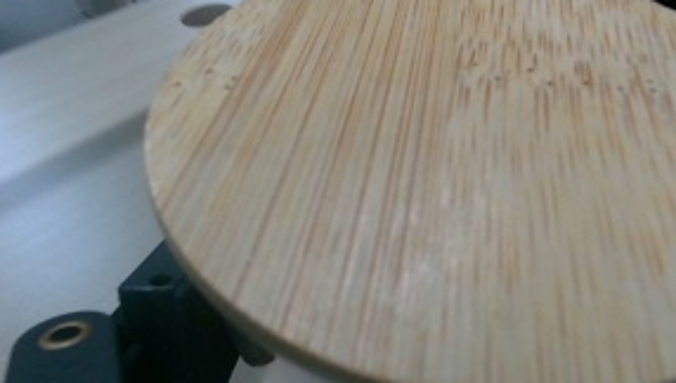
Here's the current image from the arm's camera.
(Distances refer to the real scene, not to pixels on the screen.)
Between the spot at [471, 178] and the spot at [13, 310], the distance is 12.8 in.
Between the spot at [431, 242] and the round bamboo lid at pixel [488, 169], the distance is 0.6 in.
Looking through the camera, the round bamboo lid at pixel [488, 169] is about 2.7 in away.
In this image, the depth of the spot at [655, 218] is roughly 2.4 in.
